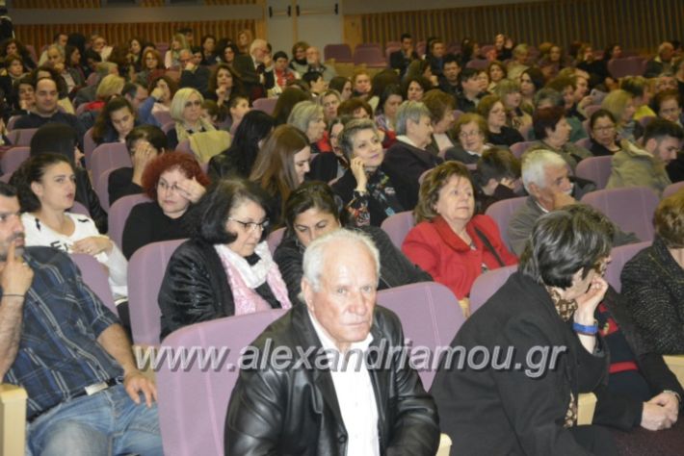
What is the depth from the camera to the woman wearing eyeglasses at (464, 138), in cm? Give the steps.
Opposite edges: (467, 113), (467, 164)
Actual size parallel to the image plane ≈ 33.2 cm
Apparent size = 164 − 113 = 51 px
Focal length ≈ 960 px
Depth = focal length × actual size / apparent size = 960 × 33.2 / 51 = 624.9 cm
